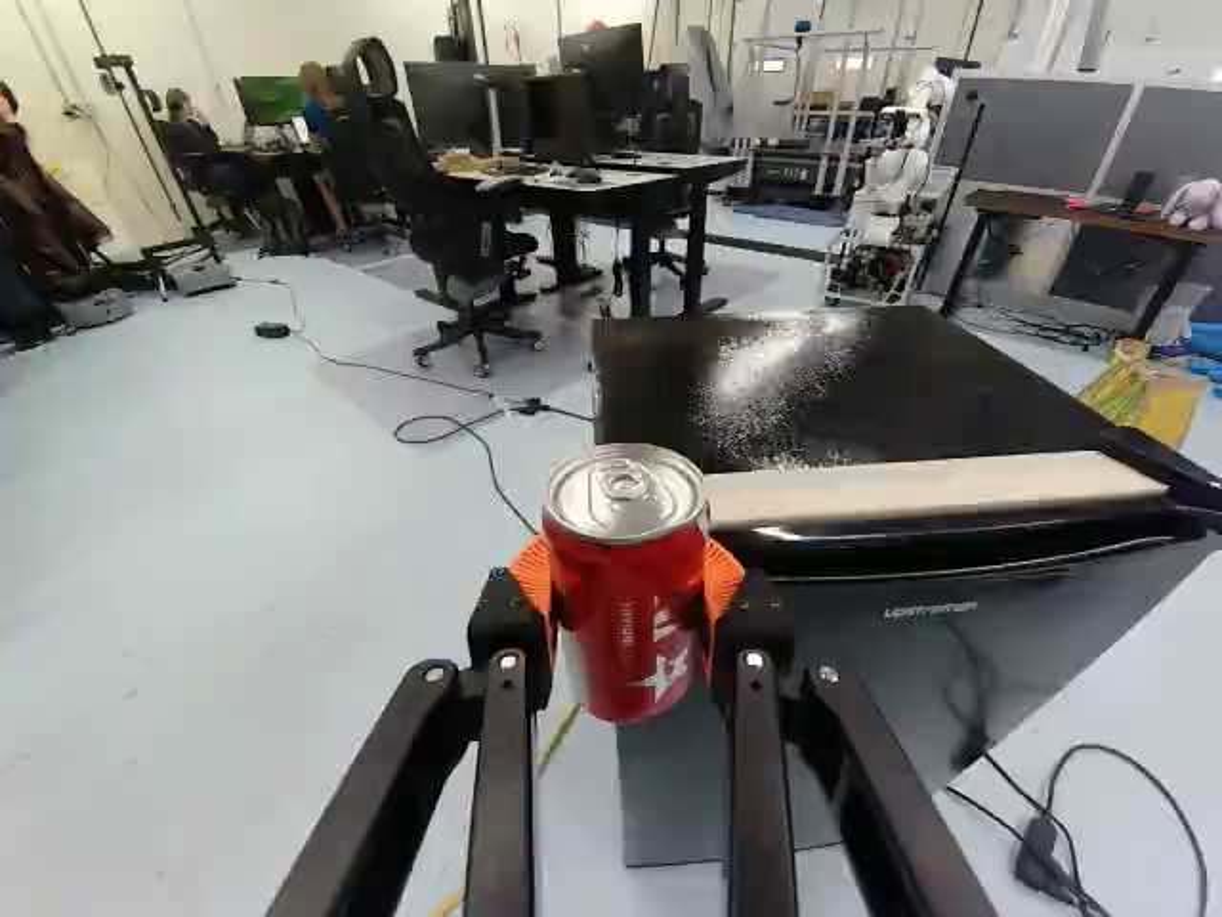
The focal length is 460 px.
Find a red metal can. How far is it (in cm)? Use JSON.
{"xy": [625, 511], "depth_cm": 15.4}
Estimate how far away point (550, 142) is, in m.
1.94
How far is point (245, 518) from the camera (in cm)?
143.3
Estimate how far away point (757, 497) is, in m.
0.33
